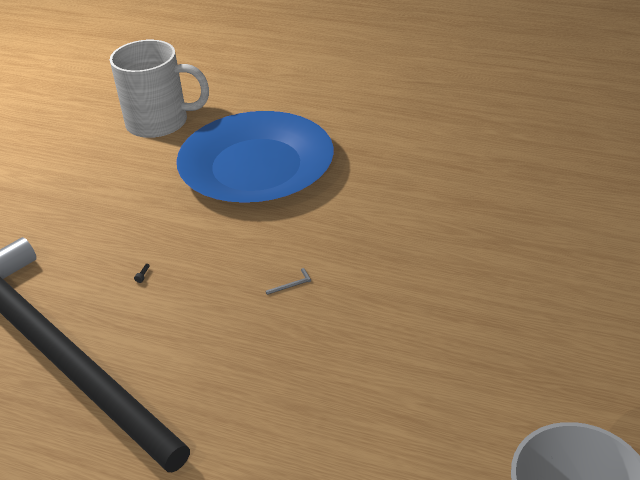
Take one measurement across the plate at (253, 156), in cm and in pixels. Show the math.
Actual span ≈ 17.8 cm
Edges: (176, 161), (332, 152)
Apparent span = √((332 − 176)² + (161 − 152)²) = 156 px
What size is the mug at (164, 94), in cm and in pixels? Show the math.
Actual span ≈ 11.3 cm
Edges: (151, 40), (173, 131)
Apparent span = √((173 − 151)² + (131 − 40)²) = 94 px
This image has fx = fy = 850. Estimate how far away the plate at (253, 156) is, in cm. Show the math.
Distance = focal length × actual span ÷ apparent span = 850 × 17.8 ÷ 156 = 97.0 cm
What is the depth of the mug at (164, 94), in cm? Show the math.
Distance = focal length × actual span ÷ apparent span = 850 × 11.3 ÷ 94 = 102.2 cm
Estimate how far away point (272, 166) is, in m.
0.975
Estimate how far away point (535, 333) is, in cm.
76.7
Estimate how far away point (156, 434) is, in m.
0.673
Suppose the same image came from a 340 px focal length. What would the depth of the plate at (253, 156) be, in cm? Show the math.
Distance = focal length × actual span ÷ apparent span = 340 × 17.8 ÷ 156 = 38.8 cm
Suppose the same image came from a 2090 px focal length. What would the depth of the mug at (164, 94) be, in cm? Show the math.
Distance = focal length × actual span ÷ apparent span = 2090 × 11.3 ÷ 94 = 251.2 cm
